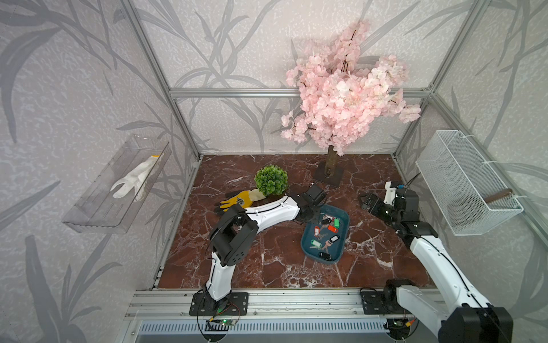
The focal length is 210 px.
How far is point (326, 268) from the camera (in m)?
0.832
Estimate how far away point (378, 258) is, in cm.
85.7
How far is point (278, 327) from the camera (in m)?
0.710
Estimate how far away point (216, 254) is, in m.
0.537
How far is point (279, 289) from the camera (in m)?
0.794
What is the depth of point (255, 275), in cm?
81.8
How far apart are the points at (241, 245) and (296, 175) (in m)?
0.688
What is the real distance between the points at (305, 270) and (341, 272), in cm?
13.9
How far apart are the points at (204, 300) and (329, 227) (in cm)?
56.5
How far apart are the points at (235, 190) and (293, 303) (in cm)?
57.0
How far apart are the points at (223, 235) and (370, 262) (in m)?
0.631
